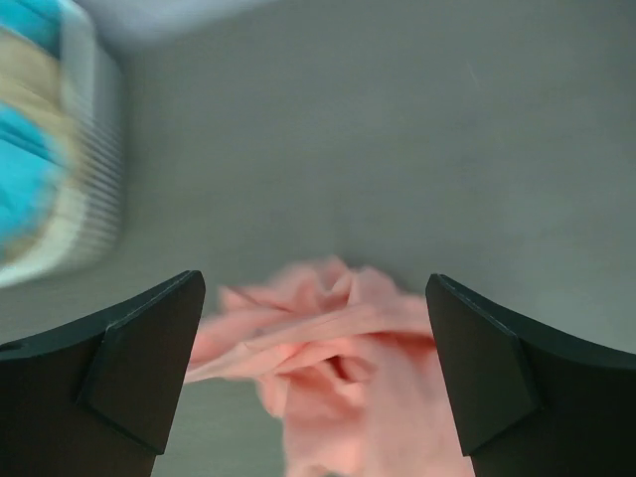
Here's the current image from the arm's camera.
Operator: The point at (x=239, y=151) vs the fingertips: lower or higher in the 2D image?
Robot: higher
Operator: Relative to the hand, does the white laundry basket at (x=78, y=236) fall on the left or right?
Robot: left
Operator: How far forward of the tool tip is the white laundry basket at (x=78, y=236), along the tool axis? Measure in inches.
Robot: approx. 7.7 in
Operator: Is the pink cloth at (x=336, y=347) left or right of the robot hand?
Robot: right
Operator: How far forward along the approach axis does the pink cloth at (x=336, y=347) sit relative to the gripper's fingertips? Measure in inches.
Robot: approx. 2.7 in
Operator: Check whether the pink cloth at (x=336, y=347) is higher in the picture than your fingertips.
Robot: no
